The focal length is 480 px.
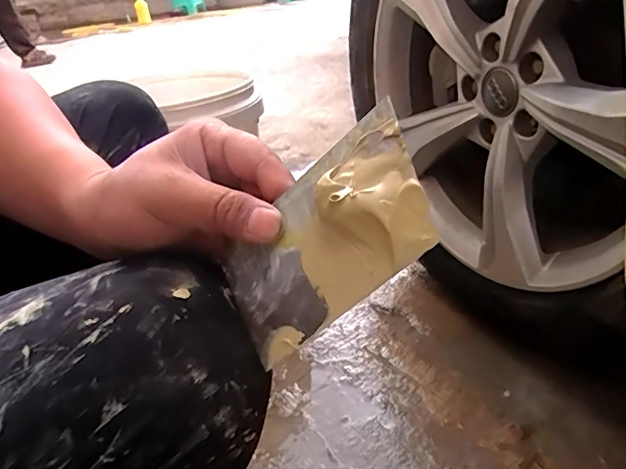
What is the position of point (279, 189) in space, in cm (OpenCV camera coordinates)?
(-1.8, -2.4, 25.9)

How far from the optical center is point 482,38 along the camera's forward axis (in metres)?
0.590

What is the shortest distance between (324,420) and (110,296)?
1.446ft

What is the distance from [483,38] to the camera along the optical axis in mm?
589

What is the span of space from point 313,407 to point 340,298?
1.477 feet

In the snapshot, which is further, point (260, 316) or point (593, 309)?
point (593, 309)

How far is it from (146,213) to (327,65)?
2344mm

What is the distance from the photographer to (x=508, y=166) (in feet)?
1.987

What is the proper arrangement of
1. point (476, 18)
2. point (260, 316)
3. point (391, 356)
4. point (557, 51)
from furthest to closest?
1. point (391, 356)
2. point (476, 18)
3. point (557, 51)
4. point (260, 316)

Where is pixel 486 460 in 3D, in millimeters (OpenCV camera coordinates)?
(198, 258, 546)

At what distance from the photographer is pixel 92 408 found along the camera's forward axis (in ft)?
0.717

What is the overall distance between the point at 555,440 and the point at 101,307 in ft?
1.773

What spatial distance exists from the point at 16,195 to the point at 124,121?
231mm

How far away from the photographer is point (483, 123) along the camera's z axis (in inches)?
24.87

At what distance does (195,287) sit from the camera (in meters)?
0.258

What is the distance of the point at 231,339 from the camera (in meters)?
0.251

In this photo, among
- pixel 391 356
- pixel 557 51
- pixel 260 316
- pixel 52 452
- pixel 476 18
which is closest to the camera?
pixel 52 452

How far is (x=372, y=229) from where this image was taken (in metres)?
0.216

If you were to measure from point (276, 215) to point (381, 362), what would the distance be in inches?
19.41

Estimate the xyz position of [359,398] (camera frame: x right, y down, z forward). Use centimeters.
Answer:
(6.1, 21.5, 63.3)

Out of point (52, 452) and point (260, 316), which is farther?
point (260, 316)

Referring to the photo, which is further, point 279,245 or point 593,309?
point 593,309

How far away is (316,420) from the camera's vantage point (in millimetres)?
615
